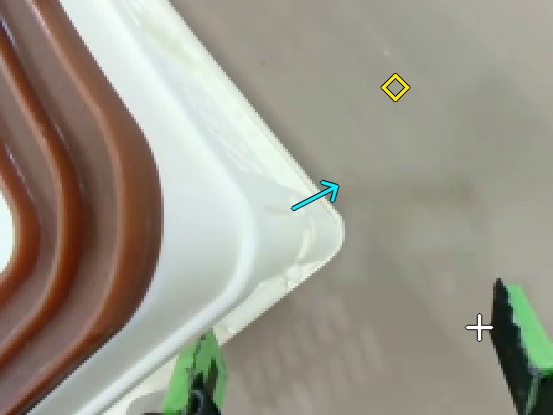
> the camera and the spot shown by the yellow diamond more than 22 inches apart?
no
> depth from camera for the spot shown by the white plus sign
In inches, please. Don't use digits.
nine inches
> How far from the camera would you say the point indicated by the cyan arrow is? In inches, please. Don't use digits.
ten inches
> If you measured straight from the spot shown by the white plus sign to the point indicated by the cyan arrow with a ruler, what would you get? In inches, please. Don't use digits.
four inches
